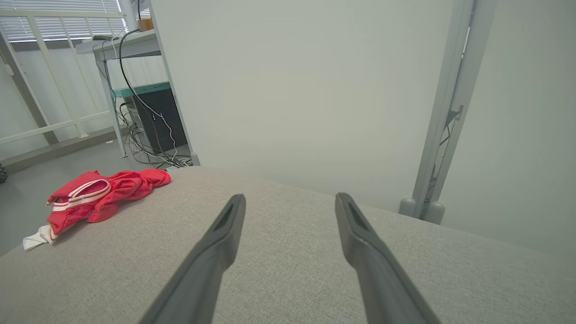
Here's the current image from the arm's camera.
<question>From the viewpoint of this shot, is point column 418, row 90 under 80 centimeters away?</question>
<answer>yes</answer>
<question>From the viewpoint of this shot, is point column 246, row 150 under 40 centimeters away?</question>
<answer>no</answer>
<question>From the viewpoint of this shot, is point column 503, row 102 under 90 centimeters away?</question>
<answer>yes</answer>
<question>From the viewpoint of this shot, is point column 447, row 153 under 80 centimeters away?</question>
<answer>yes</answer>
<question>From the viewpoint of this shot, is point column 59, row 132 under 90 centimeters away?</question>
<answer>no</answer>
